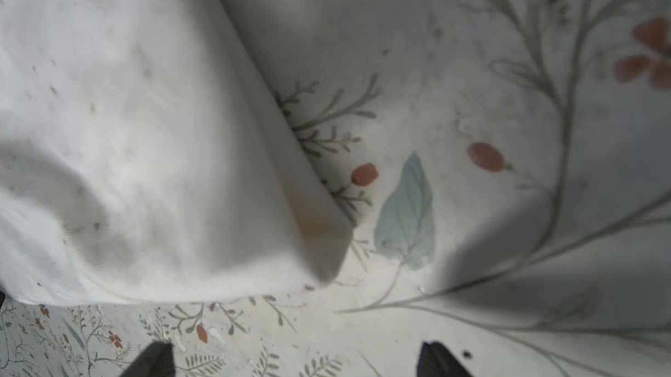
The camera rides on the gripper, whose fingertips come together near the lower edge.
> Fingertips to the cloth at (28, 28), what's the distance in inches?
About 5 inches.
